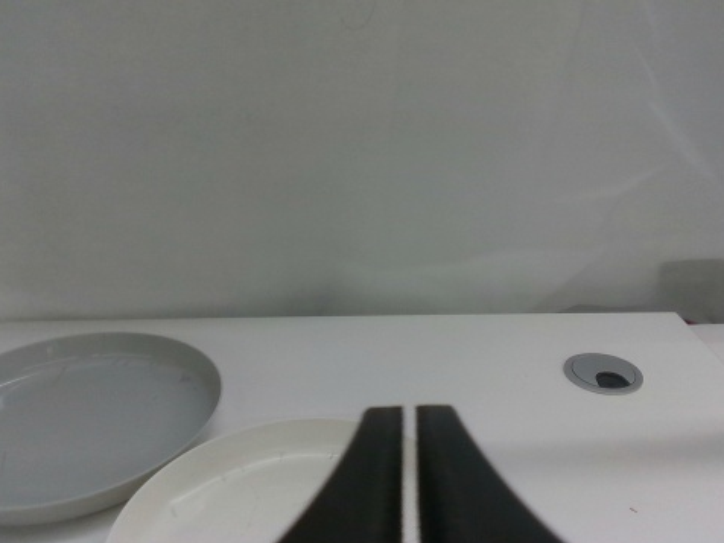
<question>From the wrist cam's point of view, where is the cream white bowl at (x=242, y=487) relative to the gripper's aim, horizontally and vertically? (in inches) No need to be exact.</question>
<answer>Left 3 in, down 7 in.</answer>
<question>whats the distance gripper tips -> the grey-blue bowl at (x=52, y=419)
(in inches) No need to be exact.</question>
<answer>16 in.</answer>
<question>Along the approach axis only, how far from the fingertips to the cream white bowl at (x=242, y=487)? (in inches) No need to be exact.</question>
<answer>9 in.</answer>
